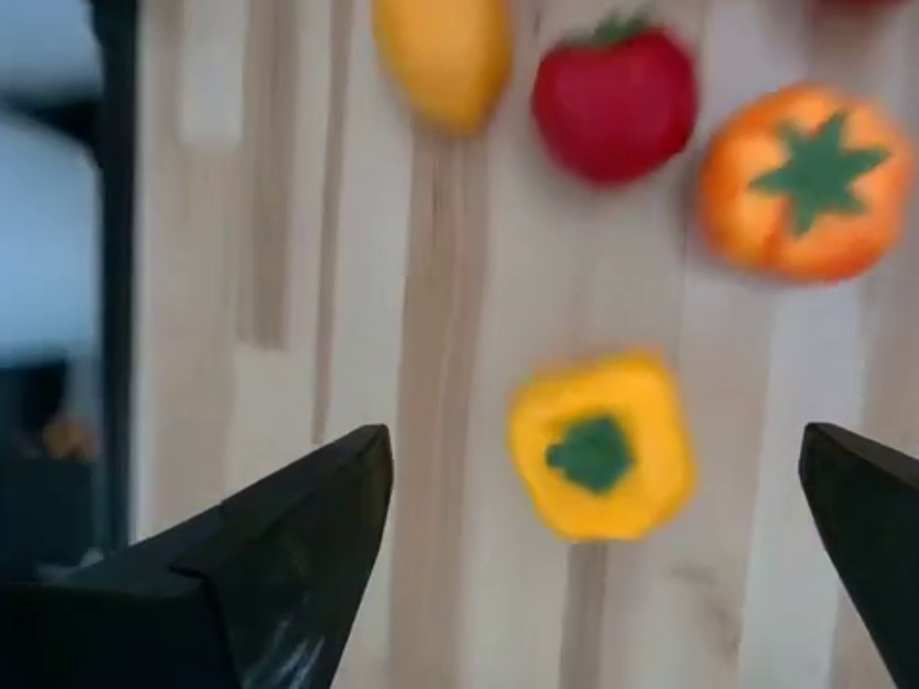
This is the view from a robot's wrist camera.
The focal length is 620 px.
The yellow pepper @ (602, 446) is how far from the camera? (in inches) 8.8 in from the camera.
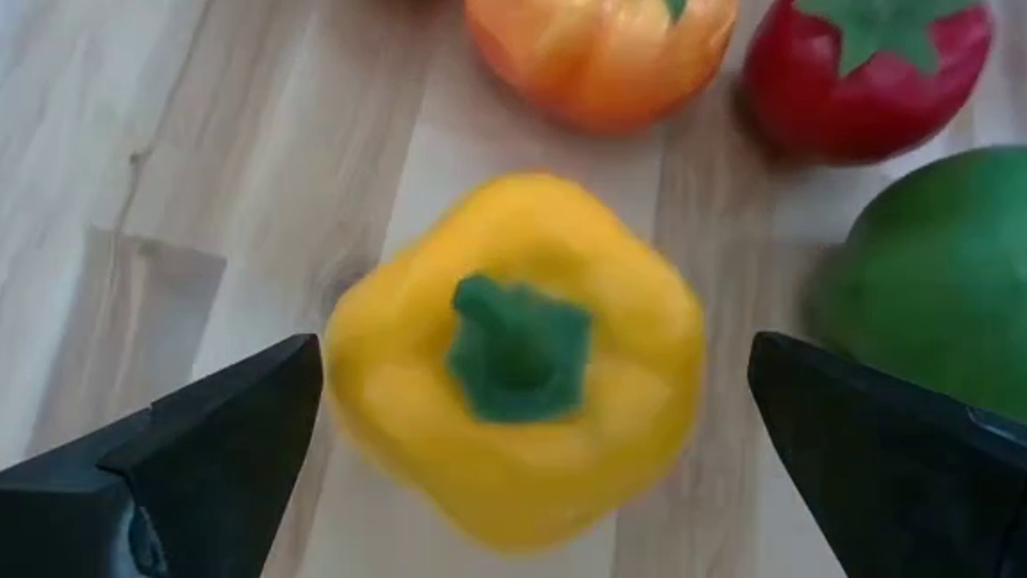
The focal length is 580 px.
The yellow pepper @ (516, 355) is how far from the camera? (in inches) 3.9 in from the camera.
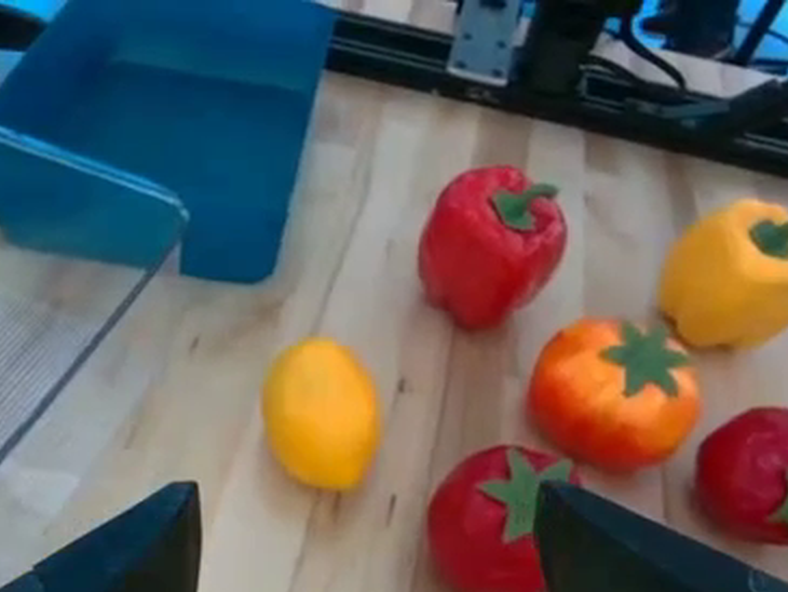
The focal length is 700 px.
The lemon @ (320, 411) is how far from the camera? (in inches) 12.5 in from the camera.
